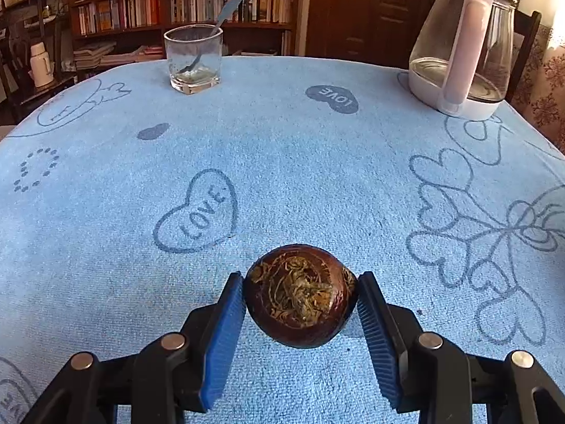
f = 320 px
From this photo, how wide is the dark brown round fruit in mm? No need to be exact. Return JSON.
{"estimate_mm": 40}
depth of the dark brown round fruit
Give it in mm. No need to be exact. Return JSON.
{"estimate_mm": 107}
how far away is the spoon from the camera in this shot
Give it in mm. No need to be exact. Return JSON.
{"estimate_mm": 297}
